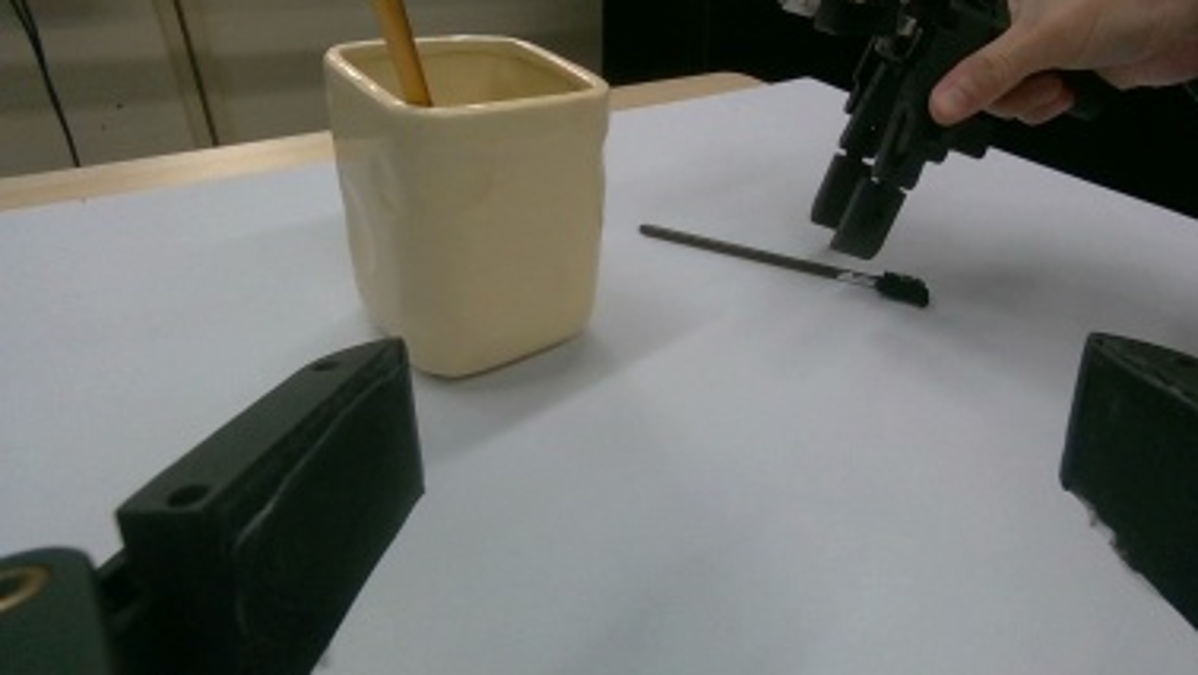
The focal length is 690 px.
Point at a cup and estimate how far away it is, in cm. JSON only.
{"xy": [470, 207], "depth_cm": 22.4}
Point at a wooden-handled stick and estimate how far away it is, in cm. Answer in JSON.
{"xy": [388, 17], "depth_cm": 18.6}
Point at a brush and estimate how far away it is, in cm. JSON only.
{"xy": [746, 255], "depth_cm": 38.0}
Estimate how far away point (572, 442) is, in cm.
25.2
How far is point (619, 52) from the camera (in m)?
1.453
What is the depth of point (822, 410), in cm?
28.4
